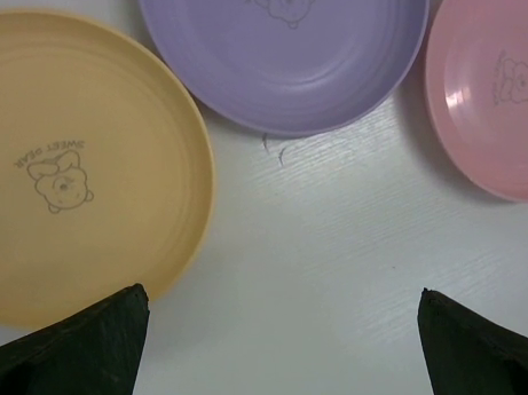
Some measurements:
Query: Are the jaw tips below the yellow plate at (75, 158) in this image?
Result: Yes.
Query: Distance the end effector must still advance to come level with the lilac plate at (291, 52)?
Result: Around 23.0 centimeters to go.
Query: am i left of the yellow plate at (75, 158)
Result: No
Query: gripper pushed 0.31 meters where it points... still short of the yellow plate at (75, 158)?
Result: No
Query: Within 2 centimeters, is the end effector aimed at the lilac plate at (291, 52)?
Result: No
